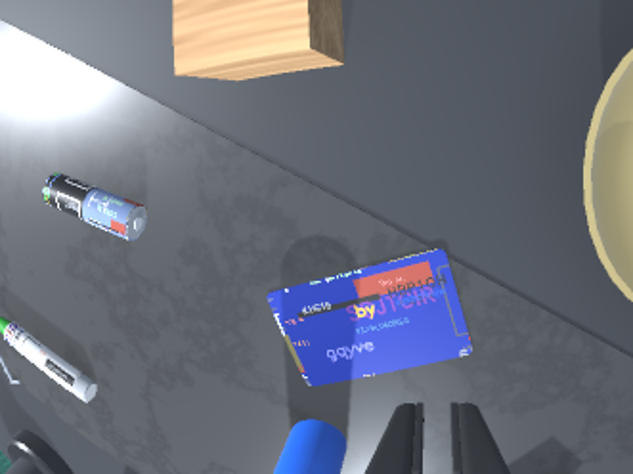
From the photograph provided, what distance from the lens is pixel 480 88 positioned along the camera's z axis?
0.152m

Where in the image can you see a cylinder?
(308, 473)

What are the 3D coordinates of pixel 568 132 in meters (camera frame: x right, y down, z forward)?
(0.098, -0.044, 0.146)

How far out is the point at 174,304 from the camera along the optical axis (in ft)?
0.722

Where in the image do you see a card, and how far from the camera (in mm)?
[373, 320], 190 mm

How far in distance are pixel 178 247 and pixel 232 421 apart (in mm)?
106

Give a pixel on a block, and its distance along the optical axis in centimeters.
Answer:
(257, 0), 12.0 centimeters

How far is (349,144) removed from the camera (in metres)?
0.173

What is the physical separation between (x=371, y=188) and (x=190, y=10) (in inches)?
3.92

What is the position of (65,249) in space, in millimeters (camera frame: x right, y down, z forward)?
(-155, 6, 234)

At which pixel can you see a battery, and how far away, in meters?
[96, 205], 0.196 meters

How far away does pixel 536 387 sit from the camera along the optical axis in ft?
0.587

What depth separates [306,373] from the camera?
209 mm

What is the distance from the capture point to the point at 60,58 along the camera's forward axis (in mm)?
201

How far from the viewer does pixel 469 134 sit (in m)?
0.158

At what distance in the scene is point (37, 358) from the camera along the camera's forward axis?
0.255 meters

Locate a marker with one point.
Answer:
(44,358)
